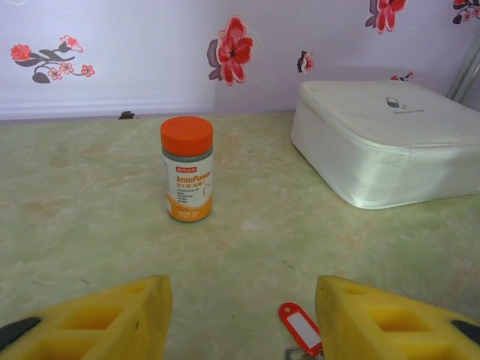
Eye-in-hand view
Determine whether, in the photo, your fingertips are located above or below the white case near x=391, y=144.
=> below
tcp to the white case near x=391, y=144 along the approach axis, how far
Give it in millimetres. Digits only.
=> 247
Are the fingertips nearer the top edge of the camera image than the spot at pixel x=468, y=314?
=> yes
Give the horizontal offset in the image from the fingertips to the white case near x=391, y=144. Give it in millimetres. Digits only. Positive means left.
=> -167
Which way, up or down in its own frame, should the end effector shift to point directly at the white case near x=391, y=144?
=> down
